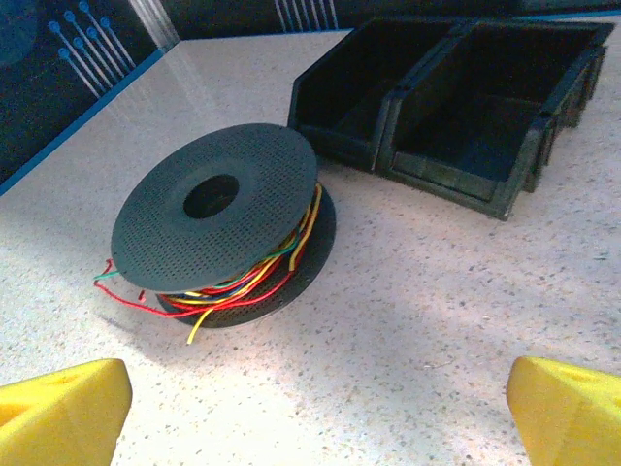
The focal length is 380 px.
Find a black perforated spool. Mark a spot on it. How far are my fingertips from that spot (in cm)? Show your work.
Where the fingertips would meet: at (317, 378), depth ≈ 9.3 cm
Black perforated spool: at (190, 201), depth ≈ 35.4 cm
Ahead = object depth - fingertip depth = 35.4 - 9.3 = 26.1 cm
Right of the fingertips ≈ -11.4 cm
Down from the fingertips ≈ -6.8 cm
Straight-line distance = √(ahead² + right² + down²) = √(26.1² + (-11.4)² + (-6.8)²) = 29.3 cm
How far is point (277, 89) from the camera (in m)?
0.559
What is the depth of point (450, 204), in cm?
33.7
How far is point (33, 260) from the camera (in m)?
0.475
